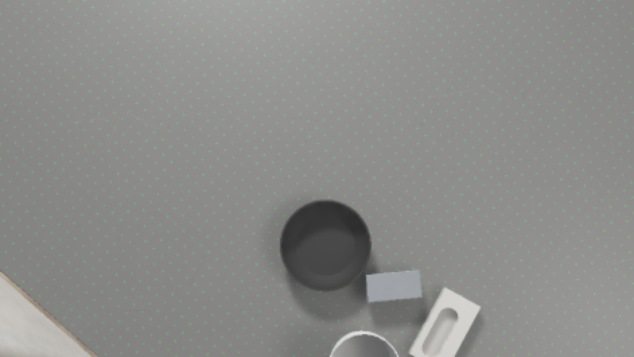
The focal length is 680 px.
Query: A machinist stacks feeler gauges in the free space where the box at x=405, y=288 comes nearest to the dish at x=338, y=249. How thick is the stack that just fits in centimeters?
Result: 0.5 centimeters.
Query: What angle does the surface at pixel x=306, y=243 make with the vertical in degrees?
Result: 90 deg.
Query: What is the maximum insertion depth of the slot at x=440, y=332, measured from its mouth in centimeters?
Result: 1.0 centimeters.
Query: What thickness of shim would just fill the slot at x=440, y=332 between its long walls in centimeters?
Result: 2.4 centimeters.
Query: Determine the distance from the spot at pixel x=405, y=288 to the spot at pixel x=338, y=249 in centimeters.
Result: 9.3 centimeters.
